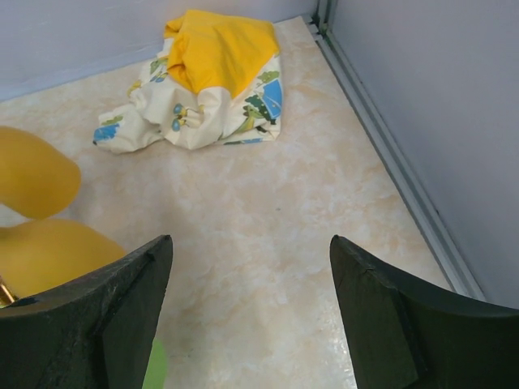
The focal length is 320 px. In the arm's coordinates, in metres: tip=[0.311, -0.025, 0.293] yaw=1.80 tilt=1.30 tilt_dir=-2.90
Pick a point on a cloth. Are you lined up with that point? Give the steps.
Cloth: pixel (209, 89)
Spot straight below the gripper: (267, 303)
Error right in the image: about -0.071 m
Error up in the image: about 0.261 m
Image right, in the arm's axes = (cos(yaw), sin(yaw)) = (cos(1.80), sin(1.80)) = (-0.227, 0.974)
Image up, in the arm's axes = (-sin(yaw), cos(yaw)) = (-0.974, -0.227)
Move = error right * image right + error up * image up = -0.071 * (-0.227, 0.974) + 0.261 * (-0.974, -0.227) = (-0.238, -0.128) m
New position = tip + move = (0.311, -0.025) + (-0.238, -0.128) = (0.073, -0.153) m
Distance to move = sqrt((-0.238)^2 + (-0.128)^2) = 0.270 m
Lined up (within 0.02 m)? 0.270 >= 0.02, so no
